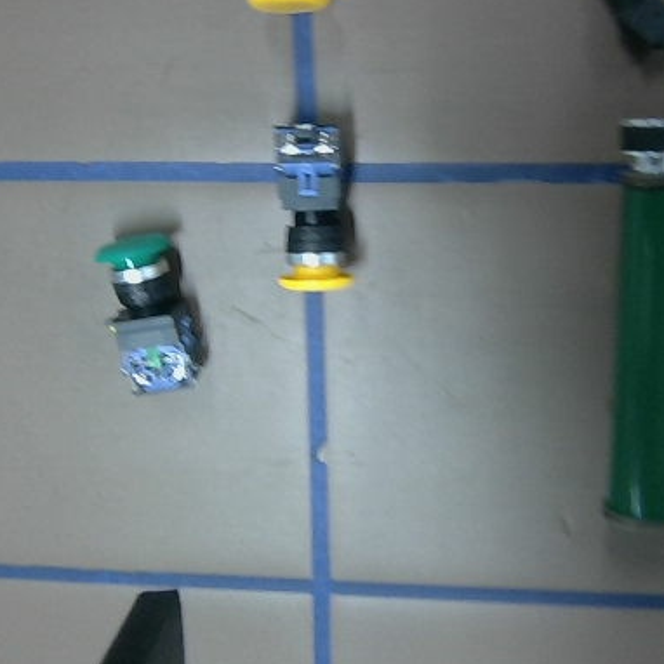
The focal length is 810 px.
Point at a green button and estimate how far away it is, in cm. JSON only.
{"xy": [136, 251], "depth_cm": 39.7}
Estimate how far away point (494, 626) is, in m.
0.467
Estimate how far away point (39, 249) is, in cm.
43.4
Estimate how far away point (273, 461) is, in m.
0.454
